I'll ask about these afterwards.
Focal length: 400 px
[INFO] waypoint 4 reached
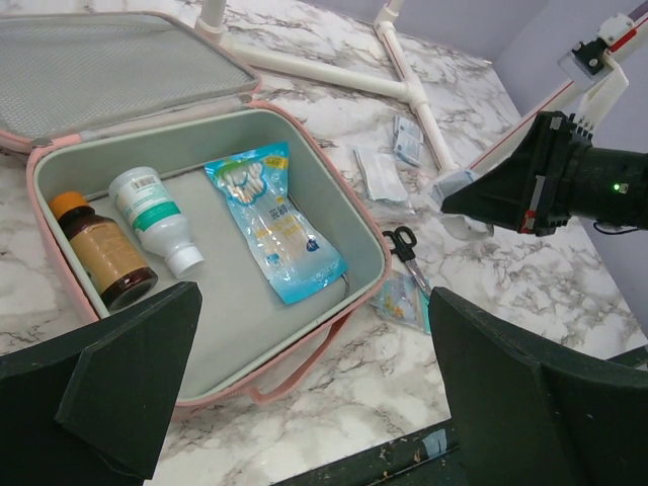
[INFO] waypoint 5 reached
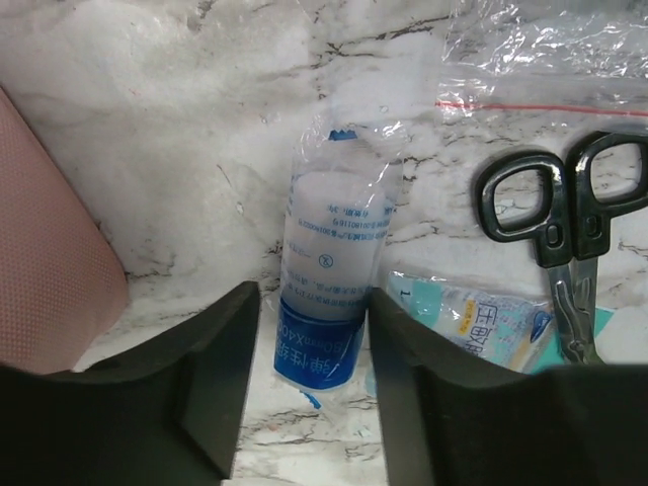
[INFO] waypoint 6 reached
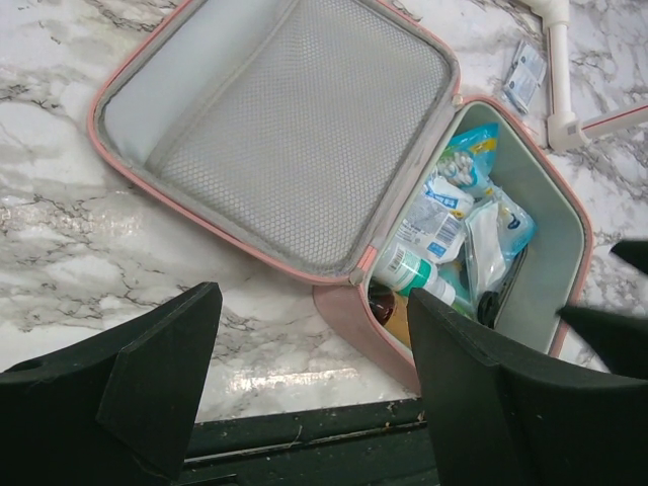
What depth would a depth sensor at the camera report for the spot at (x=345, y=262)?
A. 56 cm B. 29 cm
B
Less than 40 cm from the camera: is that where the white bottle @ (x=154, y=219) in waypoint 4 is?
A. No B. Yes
B
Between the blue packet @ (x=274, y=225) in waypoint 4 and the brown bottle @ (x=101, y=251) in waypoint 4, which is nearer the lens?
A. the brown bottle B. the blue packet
A
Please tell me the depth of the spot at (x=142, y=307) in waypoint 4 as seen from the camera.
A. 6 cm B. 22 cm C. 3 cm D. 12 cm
D
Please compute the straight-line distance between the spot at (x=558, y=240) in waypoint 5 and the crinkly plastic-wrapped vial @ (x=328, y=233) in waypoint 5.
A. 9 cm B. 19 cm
A
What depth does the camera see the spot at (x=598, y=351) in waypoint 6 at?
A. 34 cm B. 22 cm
B
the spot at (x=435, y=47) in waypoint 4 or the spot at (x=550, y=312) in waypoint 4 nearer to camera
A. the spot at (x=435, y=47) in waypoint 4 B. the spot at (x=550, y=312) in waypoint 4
B
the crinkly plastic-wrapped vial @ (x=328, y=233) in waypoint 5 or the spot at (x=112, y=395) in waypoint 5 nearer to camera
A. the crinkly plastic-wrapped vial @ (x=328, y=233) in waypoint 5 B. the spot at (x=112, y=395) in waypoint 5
B
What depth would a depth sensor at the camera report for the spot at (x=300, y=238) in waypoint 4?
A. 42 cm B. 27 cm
A
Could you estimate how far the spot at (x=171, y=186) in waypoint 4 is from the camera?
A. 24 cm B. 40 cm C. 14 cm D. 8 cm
B
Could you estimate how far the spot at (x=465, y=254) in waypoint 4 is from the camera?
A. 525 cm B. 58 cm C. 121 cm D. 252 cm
B
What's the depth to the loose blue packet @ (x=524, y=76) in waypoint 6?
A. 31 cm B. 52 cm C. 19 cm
B
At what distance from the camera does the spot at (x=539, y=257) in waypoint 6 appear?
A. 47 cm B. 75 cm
A
